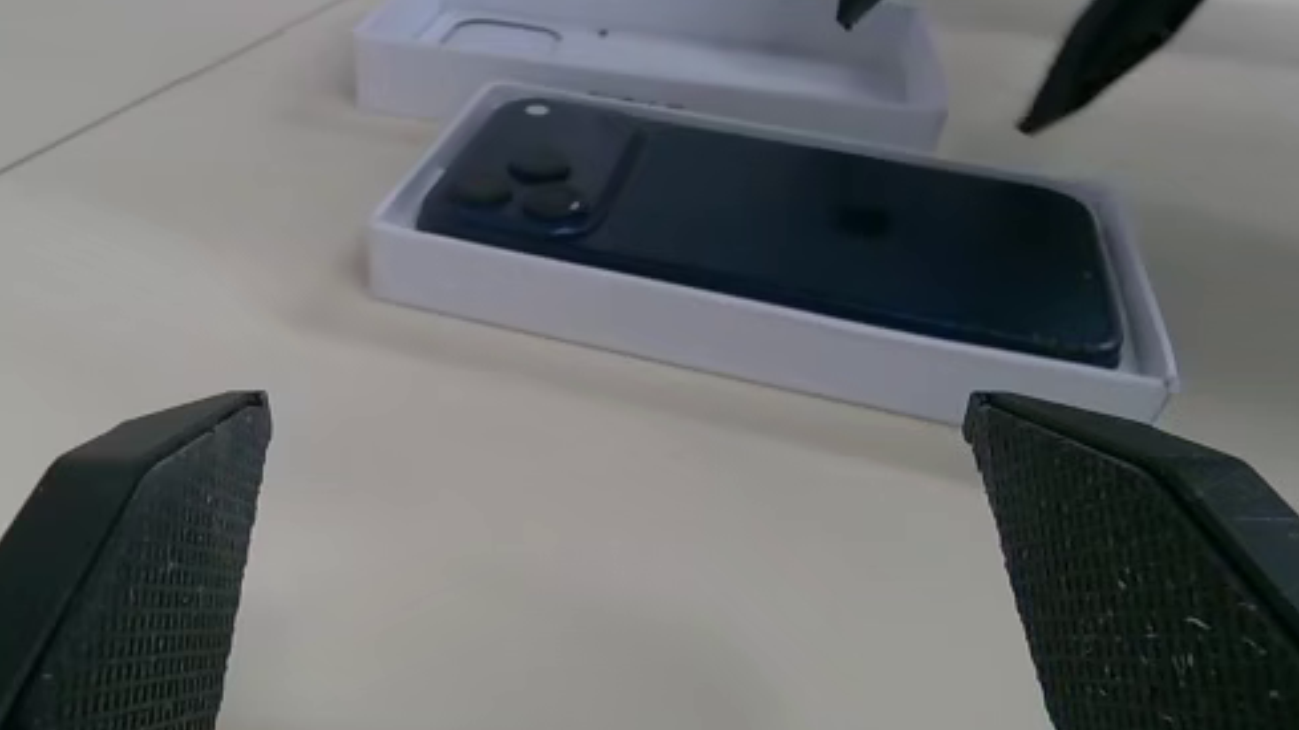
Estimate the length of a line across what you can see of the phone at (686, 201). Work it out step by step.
True size ≈ 16.4 cm
Opposite edges: (458, 156), (1111, 286)
Size in the image = √((1111 − 458)² + (286 − 156)²) = 666 px
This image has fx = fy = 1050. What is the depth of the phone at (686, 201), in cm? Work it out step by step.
Depth = focal length × true size ÷ size in the image = 1050 × 16.4 ÷ 666 = 25.9 cm
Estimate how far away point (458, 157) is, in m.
0.28
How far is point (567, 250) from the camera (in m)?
0.25
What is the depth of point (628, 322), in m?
0.24
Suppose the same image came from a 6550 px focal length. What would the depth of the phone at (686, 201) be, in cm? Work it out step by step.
Depth = focal length × true size ÷ size in the image = 6550 × 16.4 ÷ 666 = 161.3 cm
